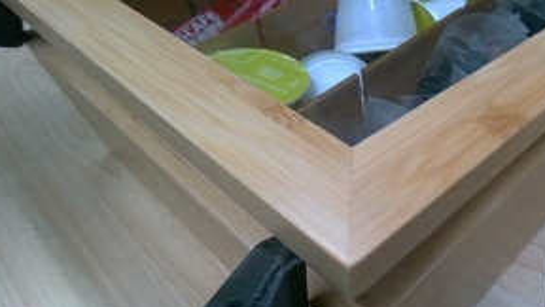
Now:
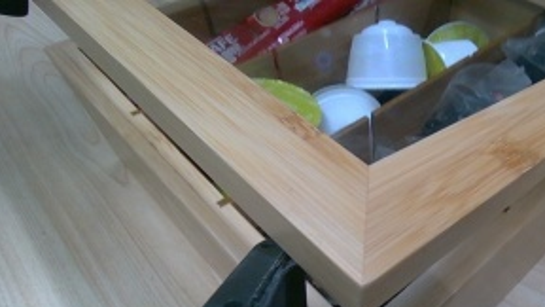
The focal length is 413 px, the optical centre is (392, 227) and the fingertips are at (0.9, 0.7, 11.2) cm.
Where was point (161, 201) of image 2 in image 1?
[154, 188]
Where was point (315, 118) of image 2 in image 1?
[302, 83]
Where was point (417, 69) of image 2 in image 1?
[406, 27]
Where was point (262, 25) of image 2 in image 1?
out of view
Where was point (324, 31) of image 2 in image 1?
out of view
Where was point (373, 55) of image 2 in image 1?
[360, 18]
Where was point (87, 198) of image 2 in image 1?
[79, 190]
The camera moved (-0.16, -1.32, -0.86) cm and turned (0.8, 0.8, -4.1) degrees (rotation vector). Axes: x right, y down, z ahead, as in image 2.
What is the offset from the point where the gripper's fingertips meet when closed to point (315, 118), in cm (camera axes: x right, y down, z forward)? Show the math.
Same point in image 1: (302, 83)
Lens distortion: small
Without the rotation = (302, 83) rotated by (-0.8, -0.8, 4.1) degrees = (307, 83)
Parallax in y = 83 - 118 = -35 px
Pixels from centre = 83 - 227 = -144 px
Depth = (focal length * move down - pixels from centre * move ahead) / parallax = (413 * (-1.32) - (-144) * (-0.86)) / (-35) = (-545.16 - 123.84) / (-35) = -669 / (-35) = 19.1 cm
Right of the camera = (x - centre x) * depth / focal length = (315 - 392) * 19.1 / 413 = -3.6 cm
Down from the camera = (y - centre y) * depth / focal length = (118 - 227) * 19.1 / 413 = -5.0 cm
From the fingertips = (right, down, depth) - fingertips = (-3.6, -5.0, 19.1) - (0.9, 0.7, 11.2) = (-4.5, -5.7, 7.9) cm
Between the fingers? no
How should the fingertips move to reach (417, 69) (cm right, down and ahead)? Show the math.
Same point in image 1: (406, 27)
Lens distortion: small
Without the rotation = (406, 27) rotated by (-0.8, -0.8, 4.1) degrees = (414, 35)
Parallax in y = 35 - 69 = -34 px
Pixels from centre = 35 - 227 = -192 px
Depth = (focal length * move down - pixels from centre * move ahead) / parallax = (413 * (-1.32) - (-192) * (-0.86)) / (-34) = (-545.16 - 165.12) / (-34) = -710.28 / (-34) = 20.9 cm
Right of the camera = (x - centre x) * depth / focal length = (417 - 392) * 20.9 / 413 = 1.3 cm
Down from the camera = (y - centre y) * depth / focal length = (69 - 227) * 20.9 / 413 = -8.0 cm
From the fingertips = (right, down, depth) - fingertips = (1.3, -8.0, 20.9) - (0.9, 0.7, 11.2) = (0.4, -8.7, 9.7) cm
Between the fingers? no
